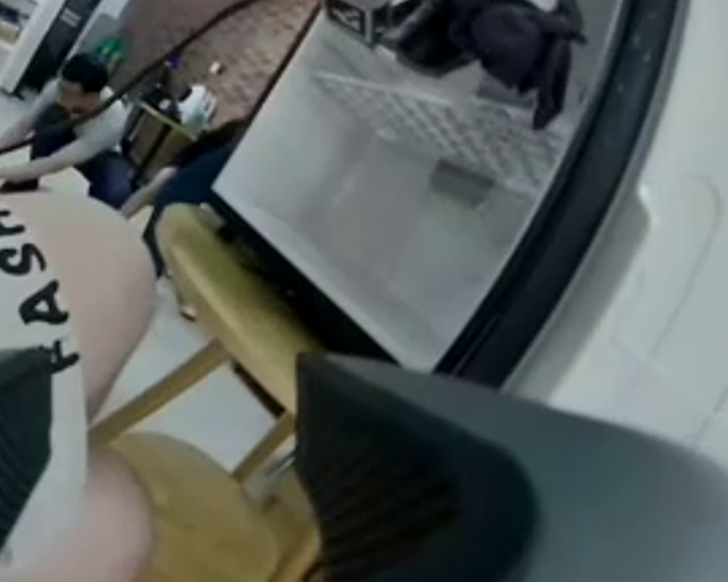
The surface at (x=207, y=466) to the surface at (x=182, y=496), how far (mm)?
105

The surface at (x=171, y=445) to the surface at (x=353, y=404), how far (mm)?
790

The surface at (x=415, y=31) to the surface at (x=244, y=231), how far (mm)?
276

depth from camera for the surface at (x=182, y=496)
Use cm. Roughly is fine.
67

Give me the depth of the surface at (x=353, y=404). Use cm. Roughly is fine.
8

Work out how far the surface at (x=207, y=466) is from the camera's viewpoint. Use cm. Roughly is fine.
77

